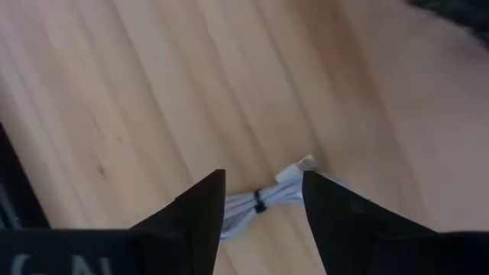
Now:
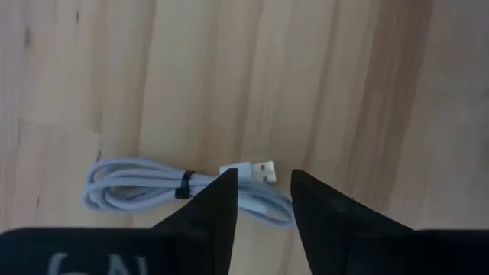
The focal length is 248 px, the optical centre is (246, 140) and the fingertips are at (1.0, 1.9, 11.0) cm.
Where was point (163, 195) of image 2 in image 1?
[247, 216]
